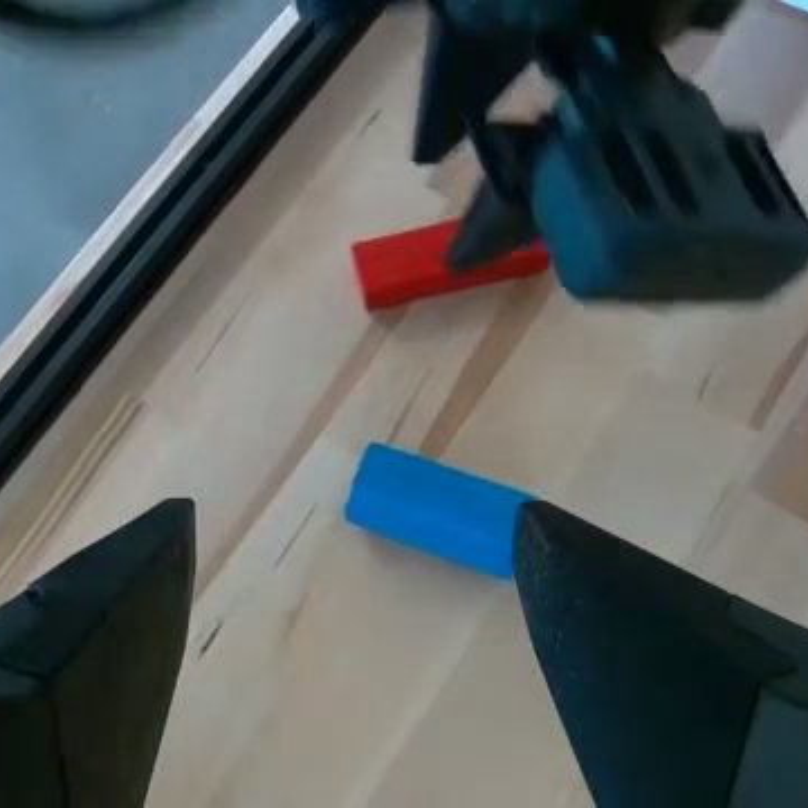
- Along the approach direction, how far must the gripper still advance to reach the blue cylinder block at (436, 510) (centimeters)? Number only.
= 12.1
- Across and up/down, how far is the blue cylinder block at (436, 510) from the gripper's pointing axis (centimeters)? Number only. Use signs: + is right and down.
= [+3.5, +5.9]
